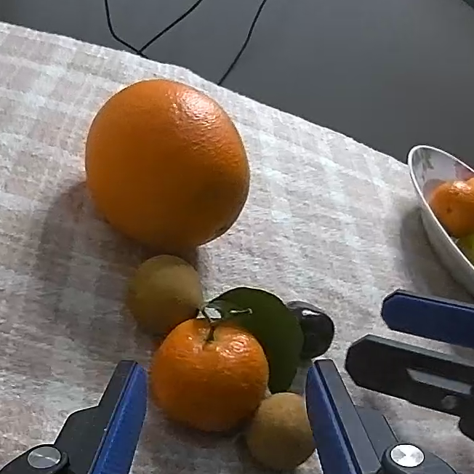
Operator: In a mirror-image copy of the picture, is the small brown fruit seen at [279, 438] farther right than the orange seen at [166, 165]?
Robot: no
Operator: If a robot wrongly reported which side of the orange seen at [166, 165] the small brown fruit seen at [279, 438] is on, what did it report, right or left?
Robot: left
